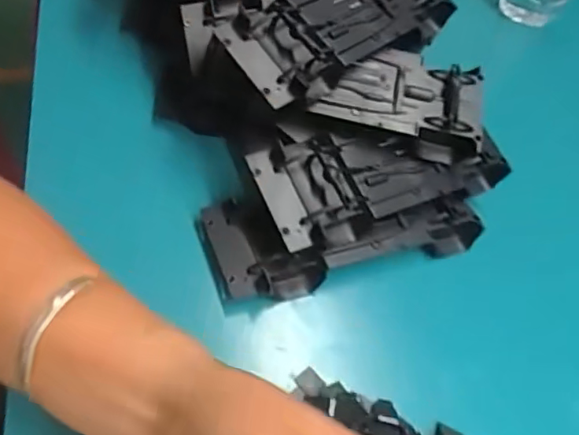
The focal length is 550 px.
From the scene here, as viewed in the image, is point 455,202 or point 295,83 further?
point 455,202

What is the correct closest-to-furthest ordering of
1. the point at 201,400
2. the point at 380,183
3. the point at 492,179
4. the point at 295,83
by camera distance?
the point at 201,400 → the point at 295,83 → the point at 380,183 → the point at 492,179

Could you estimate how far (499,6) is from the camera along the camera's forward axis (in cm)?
64.7

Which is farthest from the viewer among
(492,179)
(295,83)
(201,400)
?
(492,179)

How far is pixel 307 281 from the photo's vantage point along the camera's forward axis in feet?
1.26

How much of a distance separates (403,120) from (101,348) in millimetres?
262

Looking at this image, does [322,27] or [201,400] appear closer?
[201,400]

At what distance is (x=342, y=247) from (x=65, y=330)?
201 mm

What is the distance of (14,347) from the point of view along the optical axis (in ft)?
0.85

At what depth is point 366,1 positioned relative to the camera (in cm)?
41.4

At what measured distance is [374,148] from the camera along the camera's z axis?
0.41 meters

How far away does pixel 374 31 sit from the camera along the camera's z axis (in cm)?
40.4

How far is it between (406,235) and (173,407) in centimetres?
23.6

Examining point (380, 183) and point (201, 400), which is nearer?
point (201, 400)

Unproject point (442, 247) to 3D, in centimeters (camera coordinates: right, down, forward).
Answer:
(11.0, 1.9, 43.7)

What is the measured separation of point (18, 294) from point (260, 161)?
177 mm

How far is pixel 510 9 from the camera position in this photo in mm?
649

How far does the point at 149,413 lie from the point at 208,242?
0.554 feet

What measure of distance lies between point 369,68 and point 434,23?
97mm

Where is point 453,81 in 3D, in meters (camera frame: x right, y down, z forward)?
(0.115, -0.099, 0.405)

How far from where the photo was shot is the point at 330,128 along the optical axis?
397 millimetres

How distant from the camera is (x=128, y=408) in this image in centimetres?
22.3

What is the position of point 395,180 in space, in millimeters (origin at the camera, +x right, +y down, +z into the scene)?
(72, -28, 405)
